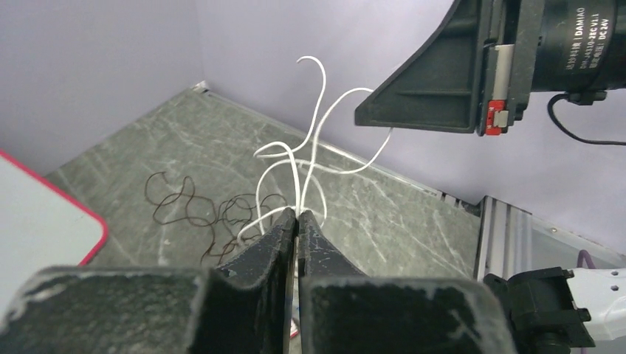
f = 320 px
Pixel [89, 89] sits 54.3 cm from the camera.
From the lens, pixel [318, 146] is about 68.7 cm away.
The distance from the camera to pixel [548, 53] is 16.5 cm.
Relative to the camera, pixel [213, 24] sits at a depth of 68.0 cm.
